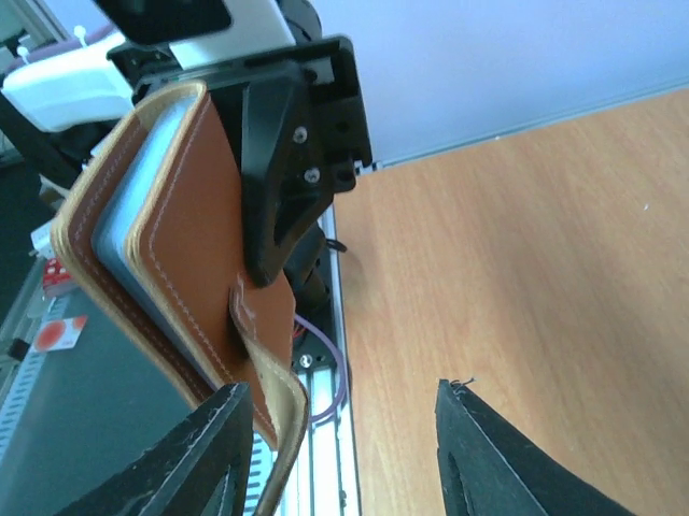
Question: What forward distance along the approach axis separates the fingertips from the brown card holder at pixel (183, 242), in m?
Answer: 0.015 metres

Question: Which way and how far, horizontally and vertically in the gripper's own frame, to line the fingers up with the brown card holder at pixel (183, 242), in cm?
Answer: left: 3.6 centimetres and up: 3.3 centimetres

